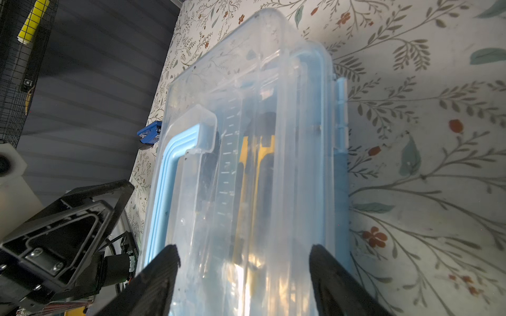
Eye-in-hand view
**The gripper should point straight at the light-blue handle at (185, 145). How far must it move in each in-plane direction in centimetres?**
4.9 cm to the left, then 2.4 cm up

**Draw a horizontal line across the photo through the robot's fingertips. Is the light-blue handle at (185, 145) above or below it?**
above

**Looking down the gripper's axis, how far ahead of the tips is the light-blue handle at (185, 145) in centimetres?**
8.1 cm

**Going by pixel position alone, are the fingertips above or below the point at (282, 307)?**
above

